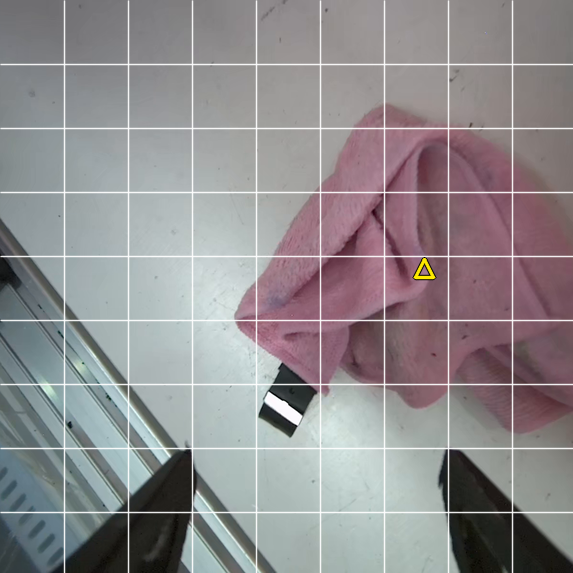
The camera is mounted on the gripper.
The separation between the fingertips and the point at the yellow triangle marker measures 82 mm.
